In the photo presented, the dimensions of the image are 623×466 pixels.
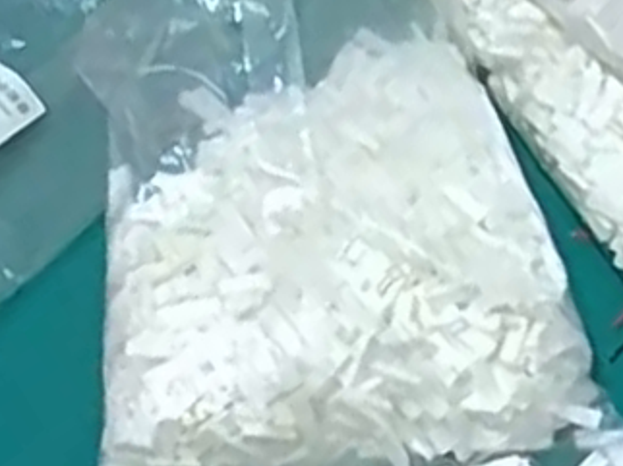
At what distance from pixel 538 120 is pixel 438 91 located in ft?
0.144

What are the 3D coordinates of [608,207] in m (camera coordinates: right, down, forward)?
(0.118, -0.010, 0.491)

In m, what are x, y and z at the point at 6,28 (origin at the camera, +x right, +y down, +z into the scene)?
(-0.148, -0.099, 0.588)

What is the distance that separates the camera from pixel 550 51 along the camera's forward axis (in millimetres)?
517

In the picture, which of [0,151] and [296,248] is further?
[0,151]

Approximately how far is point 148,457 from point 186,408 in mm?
22

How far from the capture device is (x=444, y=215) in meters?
0.464

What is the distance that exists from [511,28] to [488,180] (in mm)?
87

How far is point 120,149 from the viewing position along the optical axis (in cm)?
48.3

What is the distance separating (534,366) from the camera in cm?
43.7

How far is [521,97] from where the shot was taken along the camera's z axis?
531mm

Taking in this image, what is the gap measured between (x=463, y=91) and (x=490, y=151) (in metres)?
0.040

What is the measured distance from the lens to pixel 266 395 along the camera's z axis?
0.411m

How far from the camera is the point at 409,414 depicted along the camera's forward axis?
1.412 ft

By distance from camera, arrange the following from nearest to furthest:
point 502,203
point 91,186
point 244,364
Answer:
point 244,364
point 502,203
point 91,186

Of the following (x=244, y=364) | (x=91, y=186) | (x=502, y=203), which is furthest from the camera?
(x=91, y=186)

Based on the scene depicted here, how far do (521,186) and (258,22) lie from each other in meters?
0.121

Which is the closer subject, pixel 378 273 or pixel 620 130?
pixel 378 273

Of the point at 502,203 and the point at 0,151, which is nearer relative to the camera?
the point at 502,203

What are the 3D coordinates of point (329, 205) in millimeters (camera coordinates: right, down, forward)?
(7, -10, 458)

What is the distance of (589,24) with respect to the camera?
48.9 centimetres

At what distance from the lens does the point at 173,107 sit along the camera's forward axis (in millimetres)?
487

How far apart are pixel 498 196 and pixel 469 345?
68 mm
